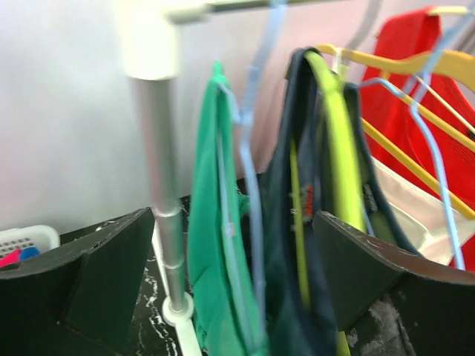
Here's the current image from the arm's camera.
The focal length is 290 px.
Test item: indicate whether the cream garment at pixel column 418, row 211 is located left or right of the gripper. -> right
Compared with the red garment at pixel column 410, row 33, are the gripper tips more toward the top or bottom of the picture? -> bottom
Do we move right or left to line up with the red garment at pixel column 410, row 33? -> right
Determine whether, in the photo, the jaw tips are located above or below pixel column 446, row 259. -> above
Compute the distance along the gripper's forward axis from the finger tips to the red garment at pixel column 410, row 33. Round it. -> about 14 inches
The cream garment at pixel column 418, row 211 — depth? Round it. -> about 15 inches
